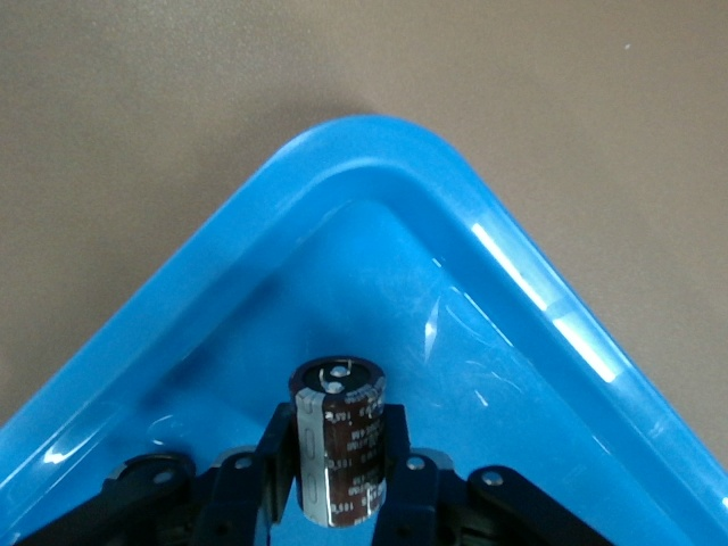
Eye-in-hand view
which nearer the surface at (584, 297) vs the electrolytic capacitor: the electrolytic capacitor
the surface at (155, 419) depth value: 16 cm
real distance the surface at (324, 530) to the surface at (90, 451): 9 cm
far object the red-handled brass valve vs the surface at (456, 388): not in the image
